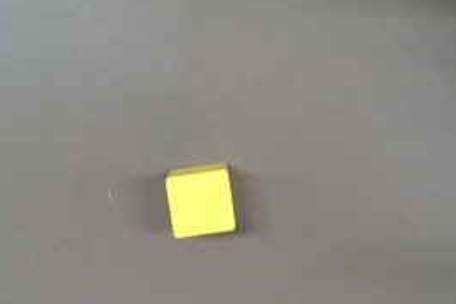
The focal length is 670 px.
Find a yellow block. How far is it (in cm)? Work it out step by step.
Pixel: (199, 192)
Opposite edges: (196, 168), (205, 233)
Apparent size = √((205 − 196)² + (233 − 168)²) = 66 px
True size ≈ 5.1 cm
Depth = focal length × true size ÷ apparent size = 670 × 5.1 ÷ 66 = 51.8 cm
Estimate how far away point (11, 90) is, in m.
0.56
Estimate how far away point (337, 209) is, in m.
0.57
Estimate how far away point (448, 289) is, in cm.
57.8
